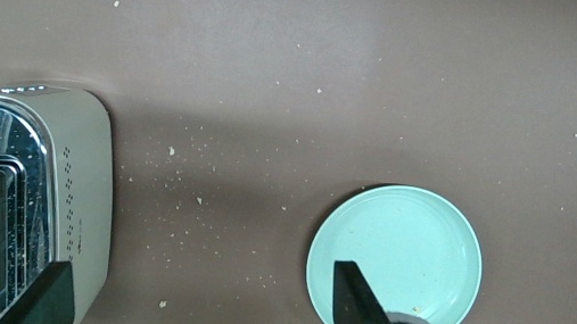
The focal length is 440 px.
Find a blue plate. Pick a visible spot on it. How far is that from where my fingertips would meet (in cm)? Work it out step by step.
Where the fingertips would meet: pixel (204, 270), depth ≈ 16.4 cm
Blue plate: pixel (412, 243), depth ≈ 51.1 cm
Forward = object depth - fingertip depth = 51.1 - 16.4 = 34.7 cm
Right of the fingertips ≈ 22.0 cm
Down from the fingertips ≈ 10.1 cm
Straight-line distance = sqrt(forward^2 + right^2 + down^2) = sqrt(34.7^2 + 22.0^2 + 10.1^2) = 42.3 cm
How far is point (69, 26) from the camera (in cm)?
49.6
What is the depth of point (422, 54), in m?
0.500
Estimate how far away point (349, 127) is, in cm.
50.6
